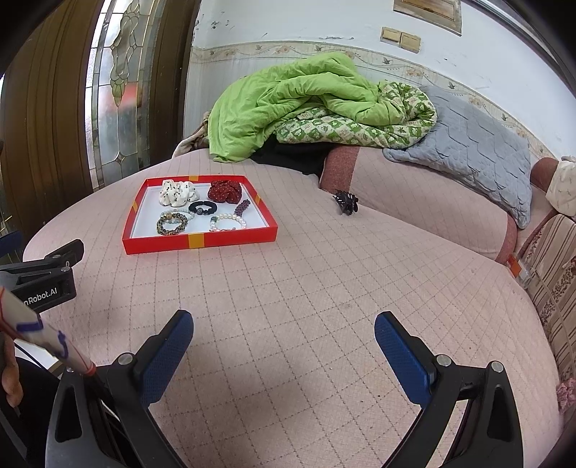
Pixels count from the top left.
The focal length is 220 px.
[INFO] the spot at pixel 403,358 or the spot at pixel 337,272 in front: spot at pixel 403,358
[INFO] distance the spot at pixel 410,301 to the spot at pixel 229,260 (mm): 307
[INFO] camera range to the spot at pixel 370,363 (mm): 223
